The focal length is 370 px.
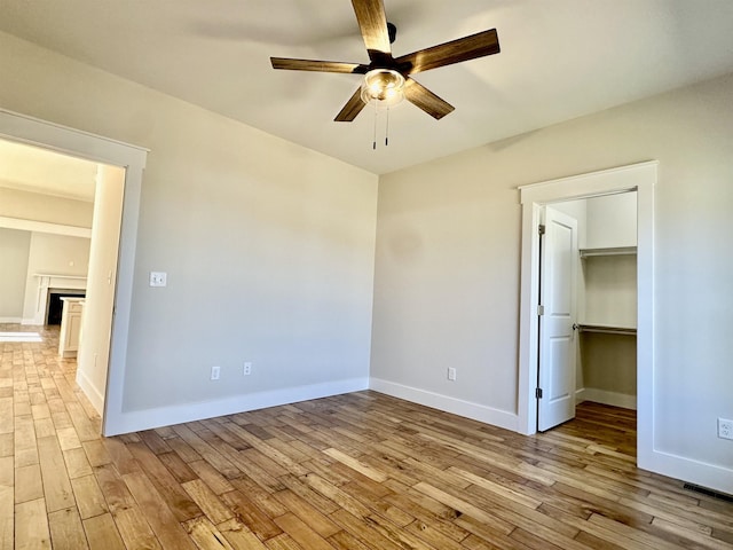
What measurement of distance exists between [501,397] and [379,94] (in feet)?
9.13

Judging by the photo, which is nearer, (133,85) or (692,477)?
(692,477)

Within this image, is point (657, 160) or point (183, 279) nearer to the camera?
point (657, 160)

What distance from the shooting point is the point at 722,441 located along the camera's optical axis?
92.4 inches

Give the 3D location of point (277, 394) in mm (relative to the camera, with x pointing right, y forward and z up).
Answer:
(-903, 3766, -1217)

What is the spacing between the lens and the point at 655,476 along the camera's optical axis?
8.22ft

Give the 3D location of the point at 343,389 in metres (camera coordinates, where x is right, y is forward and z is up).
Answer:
(-0.28, 4.34, -1.34)

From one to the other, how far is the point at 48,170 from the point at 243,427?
5.10 m

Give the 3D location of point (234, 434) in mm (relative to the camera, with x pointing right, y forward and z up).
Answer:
(-1046, 2928, -1263)

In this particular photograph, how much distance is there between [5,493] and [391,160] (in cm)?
401

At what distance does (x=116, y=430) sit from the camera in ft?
9.18

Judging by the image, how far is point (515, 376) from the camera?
11.0 feet

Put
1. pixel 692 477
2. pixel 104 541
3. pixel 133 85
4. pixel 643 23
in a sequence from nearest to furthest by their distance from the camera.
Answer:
pixel 104 541
pixel 643 23
pixel 692 477
pixel 133 85

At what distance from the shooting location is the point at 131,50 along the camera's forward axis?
8.20 ft

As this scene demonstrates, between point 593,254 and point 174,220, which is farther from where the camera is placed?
point 593,254

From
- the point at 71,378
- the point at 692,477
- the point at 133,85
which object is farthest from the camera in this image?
the point at 71,378

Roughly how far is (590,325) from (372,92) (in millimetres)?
3780

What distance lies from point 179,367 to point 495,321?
286 cm

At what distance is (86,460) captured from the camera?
2.38m

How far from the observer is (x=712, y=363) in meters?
2.40

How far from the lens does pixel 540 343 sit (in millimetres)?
3324

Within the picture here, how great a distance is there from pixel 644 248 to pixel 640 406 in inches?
44.4

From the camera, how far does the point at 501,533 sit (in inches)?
71.3
